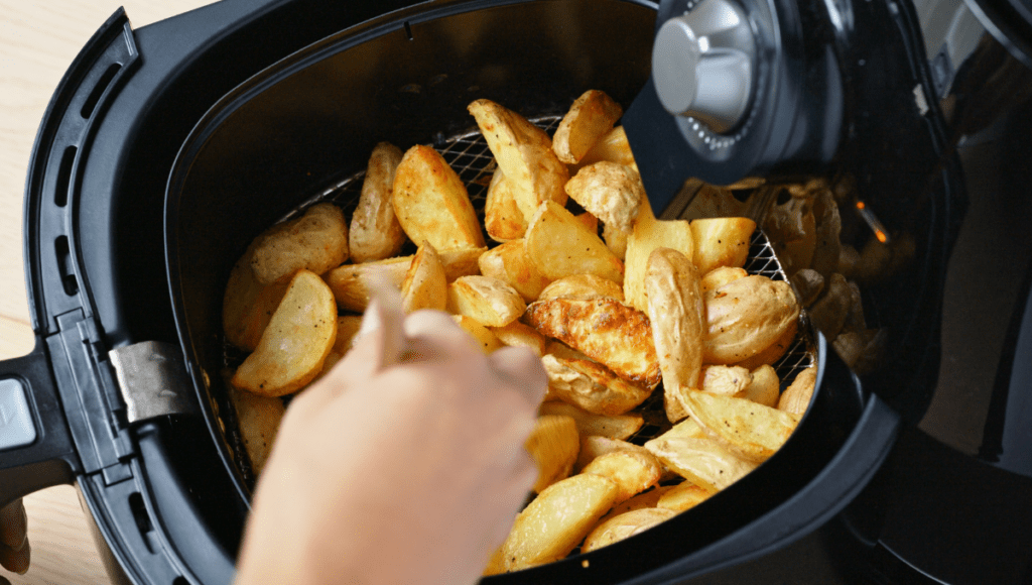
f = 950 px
[INFO] physical length of the golden roasted potato at pixel 676,325: 6.4 cm
[INFO] estimated depth of the golden roasted potato at pixel 676,325: 35.7 cm
[INFO] width of the golden roasted potato at pixel 676,325 in scene: 1.9 cm
